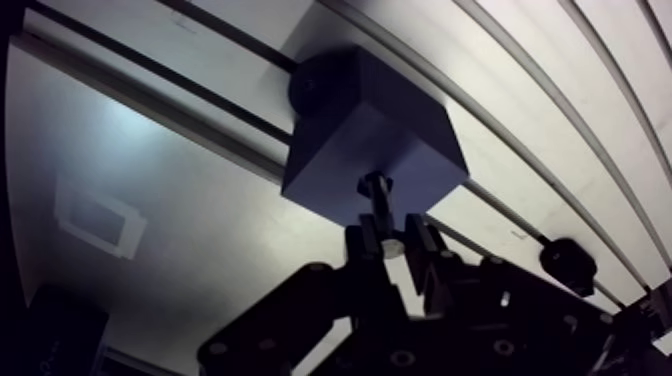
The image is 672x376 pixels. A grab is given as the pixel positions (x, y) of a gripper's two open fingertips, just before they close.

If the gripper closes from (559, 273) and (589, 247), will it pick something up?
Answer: Yes

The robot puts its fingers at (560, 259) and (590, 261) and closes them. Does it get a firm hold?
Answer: No

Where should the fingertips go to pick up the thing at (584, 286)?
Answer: [[560, 280], [599, 242]]

